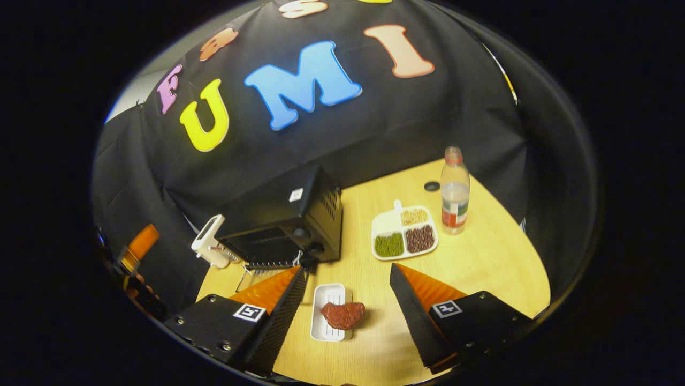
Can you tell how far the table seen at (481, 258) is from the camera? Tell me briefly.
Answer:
Its depth is about 24.3 cm.
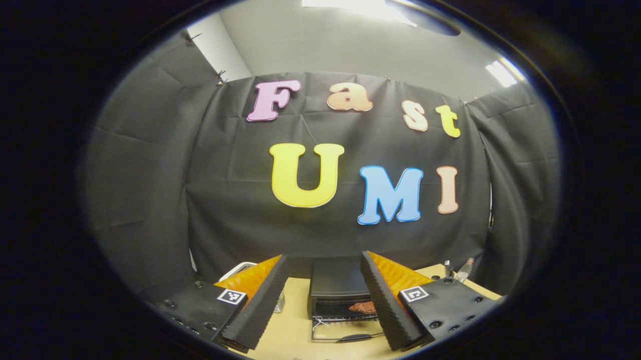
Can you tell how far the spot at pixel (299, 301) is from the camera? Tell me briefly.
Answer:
Its depth is about 47.7 cm.
